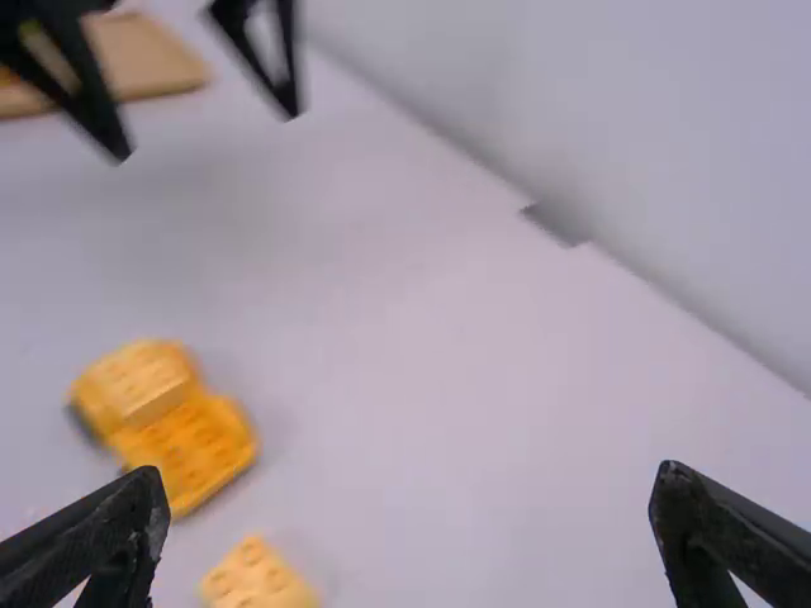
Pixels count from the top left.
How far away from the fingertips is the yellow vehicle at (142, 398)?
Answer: 19.3 centimetres
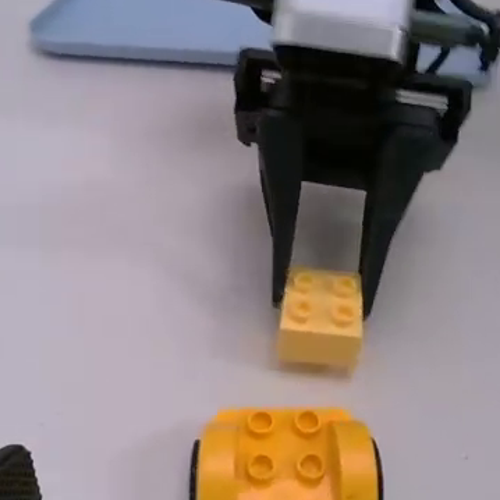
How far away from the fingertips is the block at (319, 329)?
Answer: 11.8 centimetres
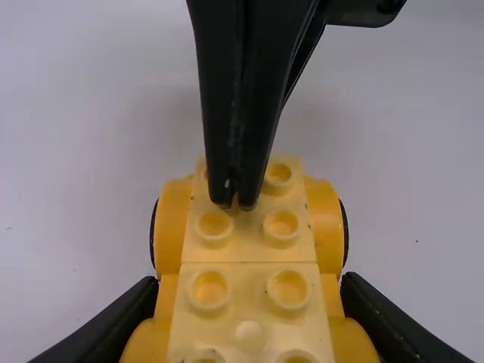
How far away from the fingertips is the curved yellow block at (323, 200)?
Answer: 3.7 centimetres
